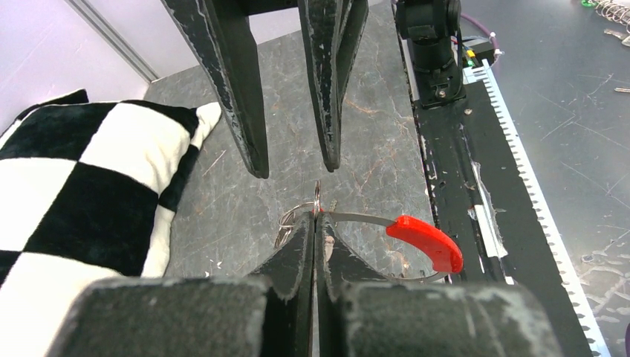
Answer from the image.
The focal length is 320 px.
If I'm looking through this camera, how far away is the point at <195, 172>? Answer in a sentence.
The point at <195, 172> appears at a camera distance of 64.6 cm.
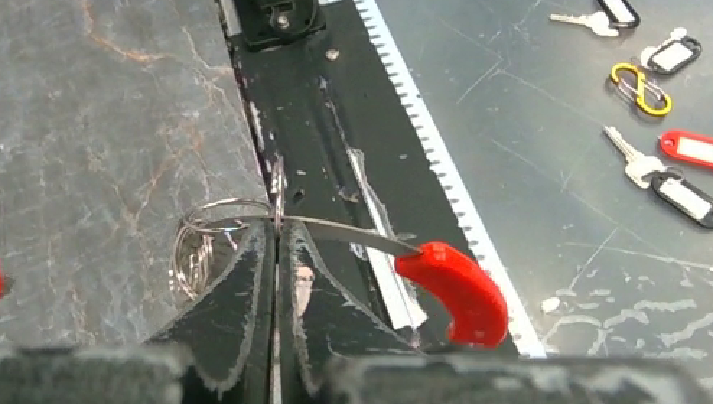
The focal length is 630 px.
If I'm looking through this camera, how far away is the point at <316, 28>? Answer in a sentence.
The point at <316, 28> appears at a camera distance of 51.2 cm.
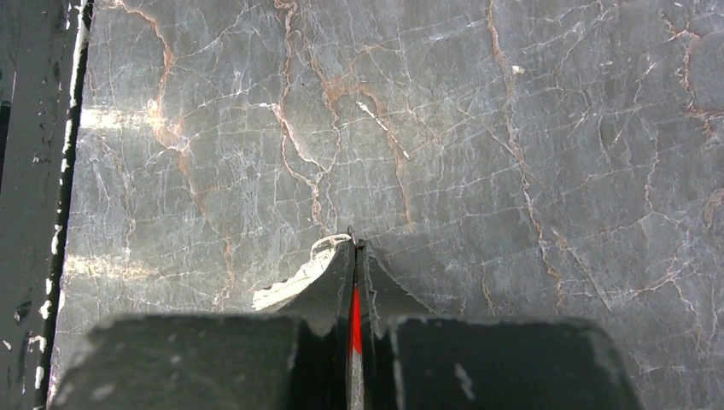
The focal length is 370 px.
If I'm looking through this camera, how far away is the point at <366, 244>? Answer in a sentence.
The point at <366, 244> appears at a camera distance of 14.0 cm.
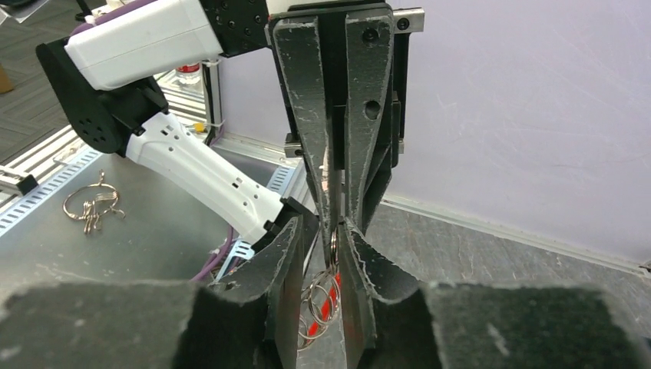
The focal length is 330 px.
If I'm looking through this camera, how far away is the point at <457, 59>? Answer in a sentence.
The point at <457, 59> appears at a camera distance of 54.8 cm.
